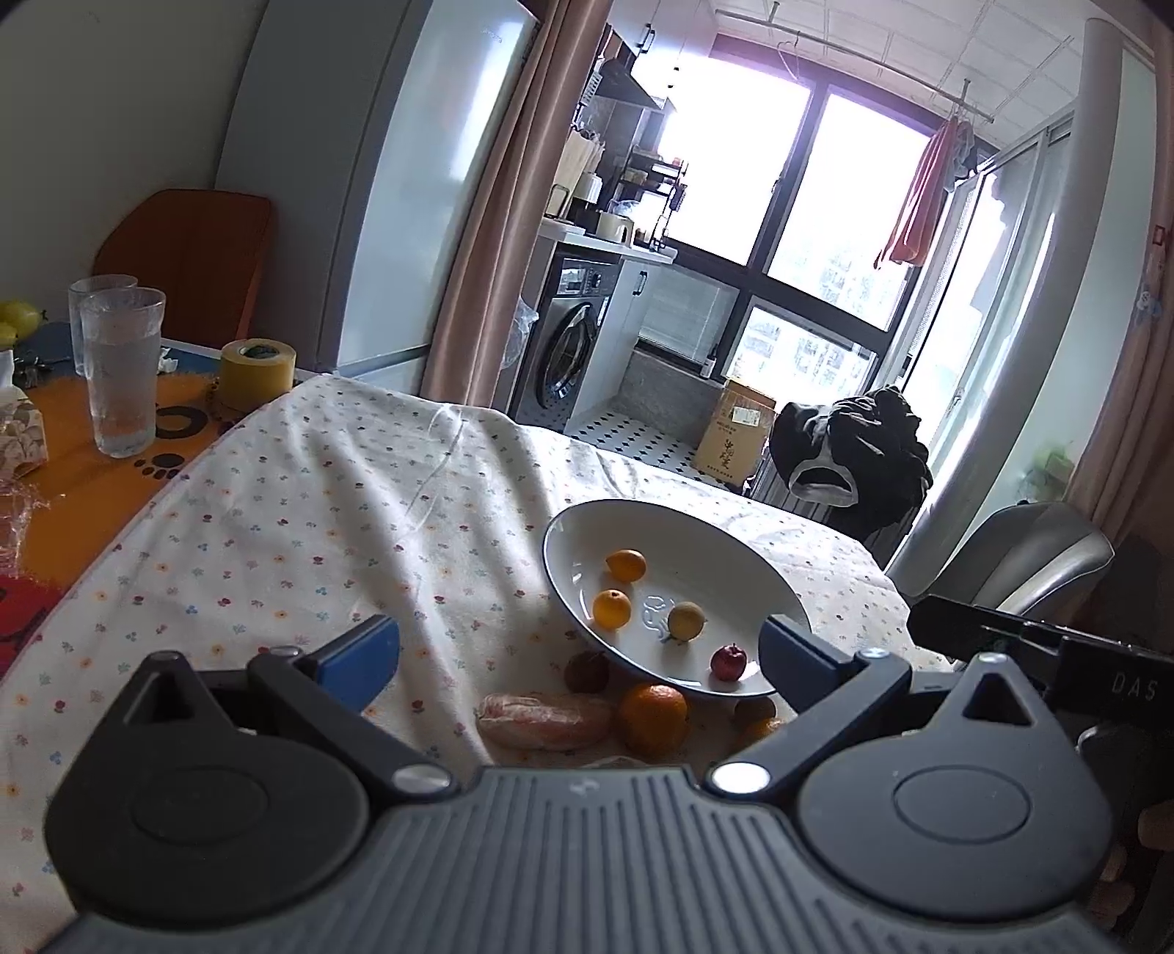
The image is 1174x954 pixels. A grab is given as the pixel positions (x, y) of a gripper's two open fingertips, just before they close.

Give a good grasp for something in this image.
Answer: [[655, 622], [703, 638]]

